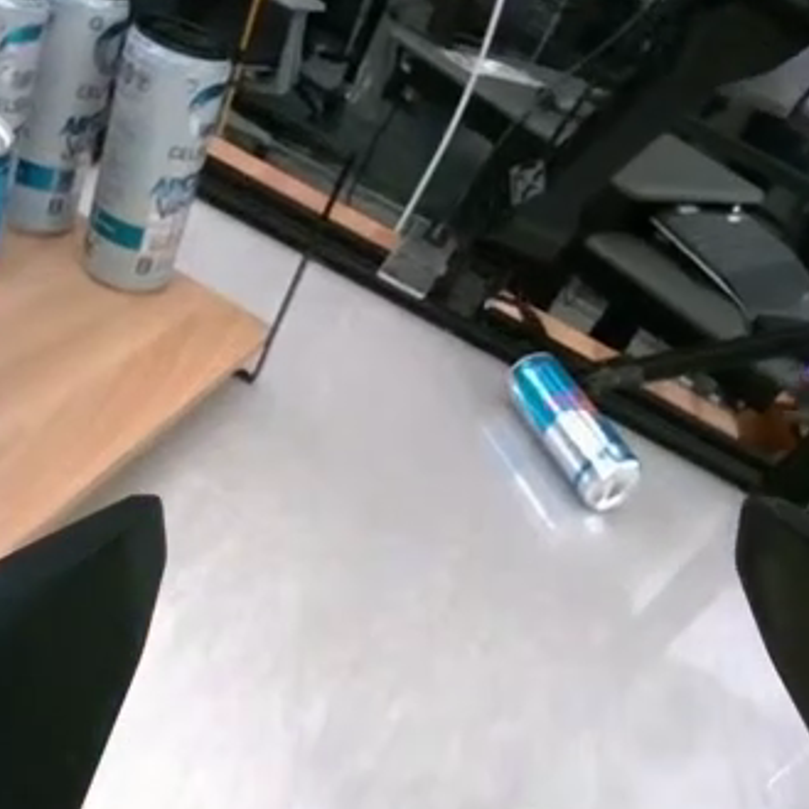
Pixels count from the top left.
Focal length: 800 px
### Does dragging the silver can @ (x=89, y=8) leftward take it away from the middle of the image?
yes

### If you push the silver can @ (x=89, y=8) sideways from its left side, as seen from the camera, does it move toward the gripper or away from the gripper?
toward the gripper

